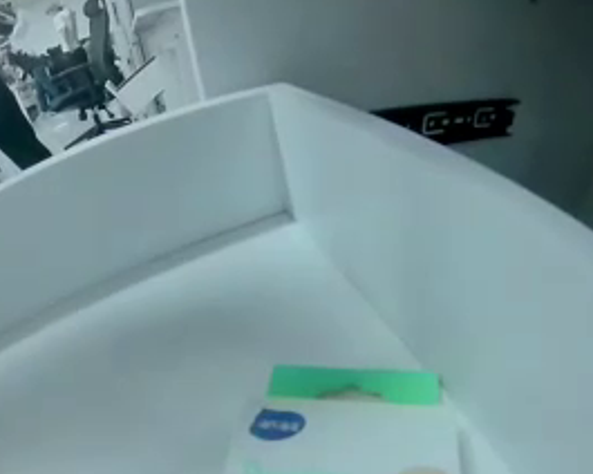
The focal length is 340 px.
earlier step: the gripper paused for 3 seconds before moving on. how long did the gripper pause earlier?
it paused for 3 seconds.
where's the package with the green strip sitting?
it's inside the open white drawer.
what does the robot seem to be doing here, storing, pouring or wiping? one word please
storing
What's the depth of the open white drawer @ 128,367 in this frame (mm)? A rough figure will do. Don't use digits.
One hundred thirty-eight millimetres
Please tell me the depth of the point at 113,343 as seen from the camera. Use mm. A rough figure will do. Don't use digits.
One hundred fifty-one millimetres
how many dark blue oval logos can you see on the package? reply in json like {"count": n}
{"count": 1}
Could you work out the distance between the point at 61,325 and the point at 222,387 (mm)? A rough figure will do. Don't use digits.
One hundred eleven millimetres
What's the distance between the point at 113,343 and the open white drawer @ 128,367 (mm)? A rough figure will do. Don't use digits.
Twenty millimetres
